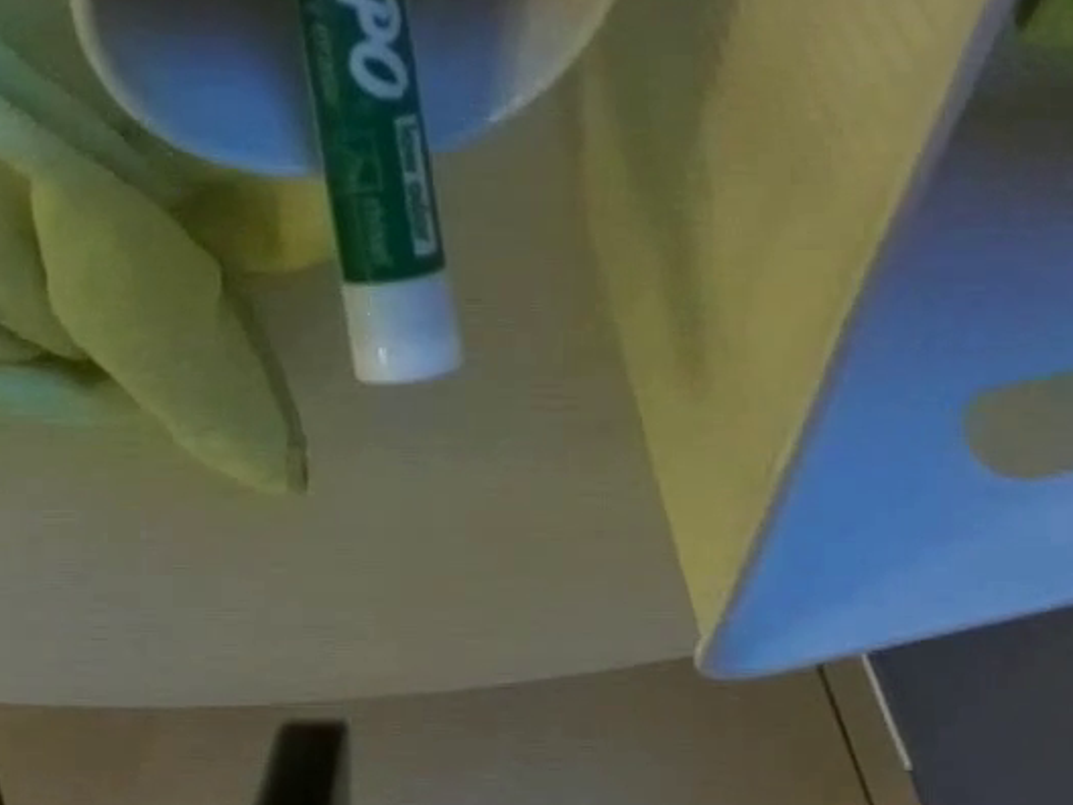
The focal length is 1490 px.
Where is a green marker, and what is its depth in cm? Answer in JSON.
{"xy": [379, 114], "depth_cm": 22.6}
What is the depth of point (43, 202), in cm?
32.9
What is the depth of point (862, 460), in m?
0.397
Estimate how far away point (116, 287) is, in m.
0.352
